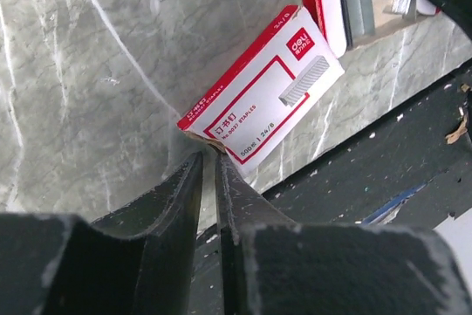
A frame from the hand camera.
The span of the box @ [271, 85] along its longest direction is 6.2cm.
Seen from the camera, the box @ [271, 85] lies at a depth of 14.0cm.
